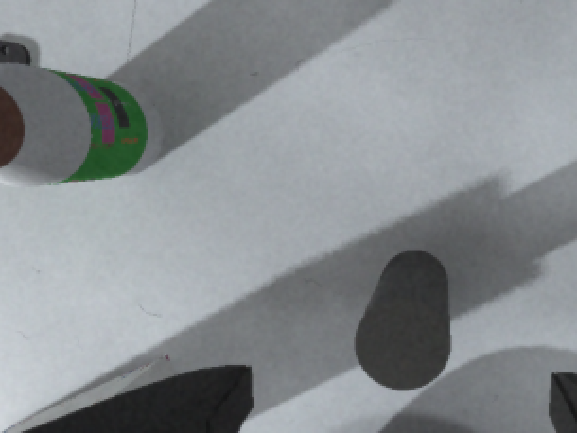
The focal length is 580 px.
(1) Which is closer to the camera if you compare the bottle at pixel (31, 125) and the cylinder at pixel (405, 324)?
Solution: cylinder
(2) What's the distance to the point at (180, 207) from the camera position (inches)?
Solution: 11.6
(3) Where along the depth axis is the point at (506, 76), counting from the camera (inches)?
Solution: 9.7
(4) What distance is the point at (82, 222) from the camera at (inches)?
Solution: 12.2
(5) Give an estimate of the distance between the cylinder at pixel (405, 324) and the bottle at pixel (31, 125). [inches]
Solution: 5.5
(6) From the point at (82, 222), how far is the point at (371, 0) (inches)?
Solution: 6.8
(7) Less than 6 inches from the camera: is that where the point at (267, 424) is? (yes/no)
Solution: No.
